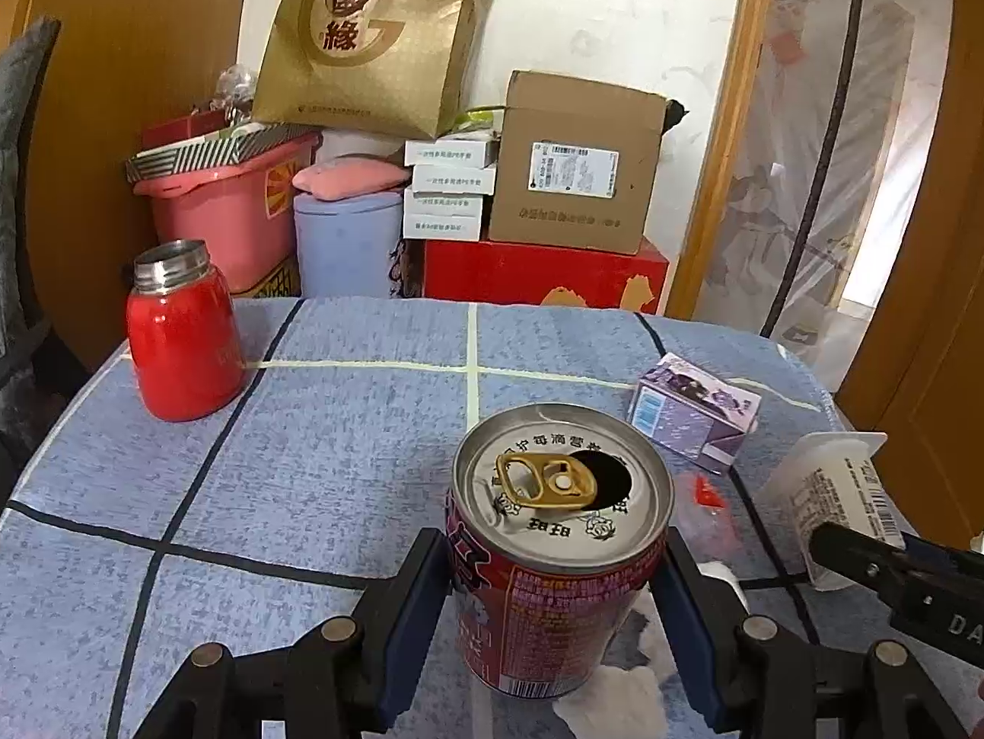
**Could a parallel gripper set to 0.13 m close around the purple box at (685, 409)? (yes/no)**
Yes

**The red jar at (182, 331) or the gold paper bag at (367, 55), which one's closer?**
I'd say the red jar.

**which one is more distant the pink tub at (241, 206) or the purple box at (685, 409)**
The pink tub sits farther back.

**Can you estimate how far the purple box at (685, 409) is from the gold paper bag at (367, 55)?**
roughly 0.581 m

